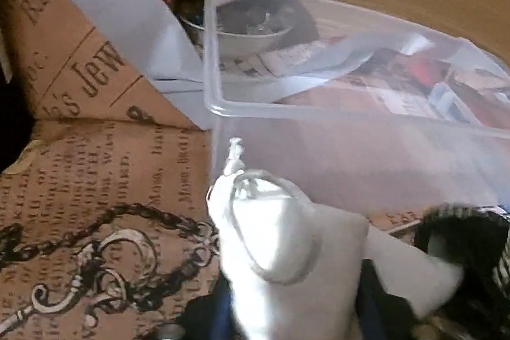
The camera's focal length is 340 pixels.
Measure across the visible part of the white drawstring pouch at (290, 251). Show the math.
Actual span: about 4.8 cm
Edge pixels: (220, 266), (366, 235)
Span in the image = sqrt((366 - 220)^2 + (266 - 235)^2) = 149 px
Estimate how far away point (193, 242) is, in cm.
15.1
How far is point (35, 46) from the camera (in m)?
0.14
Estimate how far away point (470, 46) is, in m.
0.28
